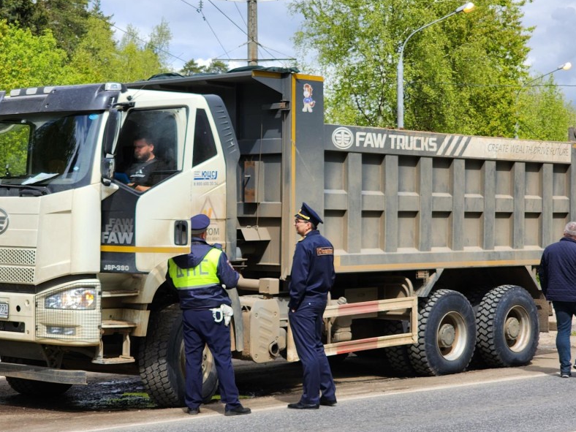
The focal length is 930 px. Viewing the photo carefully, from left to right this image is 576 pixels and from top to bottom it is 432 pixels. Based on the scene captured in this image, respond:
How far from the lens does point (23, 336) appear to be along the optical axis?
783 cm

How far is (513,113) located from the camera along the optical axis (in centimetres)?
3690

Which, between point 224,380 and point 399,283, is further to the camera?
point 399,283

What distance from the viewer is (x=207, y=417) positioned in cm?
797

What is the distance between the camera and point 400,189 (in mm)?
10535

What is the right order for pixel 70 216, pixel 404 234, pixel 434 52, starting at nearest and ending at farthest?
pixel 70 216 < pixel 404 234 < pixel 434 52

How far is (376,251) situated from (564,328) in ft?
7.90

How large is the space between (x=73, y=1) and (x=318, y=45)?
28.1 m

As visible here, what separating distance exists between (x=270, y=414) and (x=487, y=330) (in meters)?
4.31

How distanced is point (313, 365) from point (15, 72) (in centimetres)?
1616

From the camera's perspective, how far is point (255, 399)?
9.31m

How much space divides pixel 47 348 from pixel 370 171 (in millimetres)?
4016

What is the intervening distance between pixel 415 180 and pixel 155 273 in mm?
3792

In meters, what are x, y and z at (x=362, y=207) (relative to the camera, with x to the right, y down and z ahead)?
(0.81, -0.09, 10.07)

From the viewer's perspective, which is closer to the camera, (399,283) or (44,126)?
(44,126)

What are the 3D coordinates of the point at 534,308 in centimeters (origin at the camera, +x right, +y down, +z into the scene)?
(320, 119, 1219)

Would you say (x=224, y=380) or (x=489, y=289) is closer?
(x=224, y=380)

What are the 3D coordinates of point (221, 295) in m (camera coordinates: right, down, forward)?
(-0.58, 0.70, 8.13)

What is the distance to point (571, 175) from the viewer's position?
12.7 meters

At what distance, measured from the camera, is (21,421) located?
7997 mm

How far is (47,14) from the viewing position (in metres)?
44.0

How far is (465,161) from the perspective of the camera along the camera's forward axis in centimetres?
1127

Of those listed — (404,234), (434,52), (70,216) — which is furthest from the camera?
(434,52)
